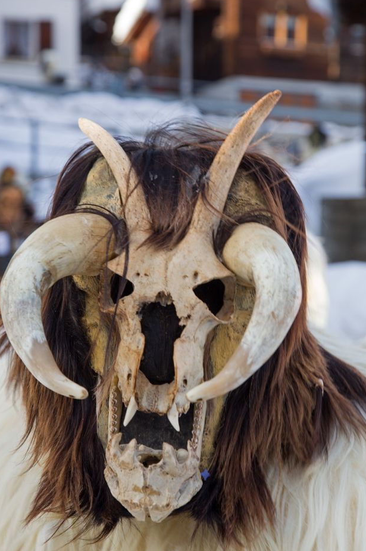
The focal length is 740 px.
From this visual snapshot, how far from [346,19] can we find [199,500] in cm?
678

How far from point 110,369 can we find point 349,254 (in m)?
5.56

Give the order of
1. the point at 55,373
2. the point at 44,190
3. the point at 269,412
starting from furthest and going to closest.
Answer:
the point at 44,190
the point at 269,412
the point at 55,373

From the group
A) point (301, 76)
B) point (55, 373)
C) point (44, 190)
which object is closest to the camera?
point (55, 373)

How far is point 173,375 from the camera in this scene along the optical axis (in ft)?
4.98

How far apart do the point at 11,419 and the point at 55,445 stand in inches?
18.1

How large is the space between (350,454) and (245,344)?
656mm

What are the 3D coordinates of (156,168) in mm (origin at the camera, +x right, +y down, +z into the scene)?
(-59, -240, 1663)

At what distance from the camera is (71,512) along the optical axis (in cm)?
169

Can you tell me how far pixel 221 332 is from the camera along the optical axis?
63.0 inches

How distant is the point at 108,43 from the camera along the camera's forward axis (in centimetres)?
2755

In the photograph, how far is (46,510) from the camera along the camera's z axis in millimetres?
1690

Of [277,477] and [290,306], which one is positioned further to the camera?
[277,477]

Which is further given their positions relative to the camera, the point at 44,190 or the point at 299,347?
the point at 44,190

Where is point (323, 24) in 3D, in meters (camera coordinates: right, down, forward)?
(4.10, -7.33, 21.70)

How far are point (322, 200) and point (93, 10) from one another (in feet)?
60.1

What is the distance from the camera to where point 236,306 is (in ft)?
5.22

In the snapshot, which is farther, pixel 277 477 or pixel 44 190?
pixel 44 190

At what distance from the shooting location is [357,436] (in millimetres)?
1844

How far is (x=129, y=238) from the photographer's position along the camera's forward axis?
157 cm

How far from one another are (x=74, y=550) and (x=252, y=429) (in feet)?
1.77

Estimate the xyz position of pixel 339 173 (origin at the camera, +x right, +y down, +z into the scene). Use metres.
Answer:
(1.72, -1.12, 8.17)

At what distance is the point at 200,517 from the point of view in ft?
5.40
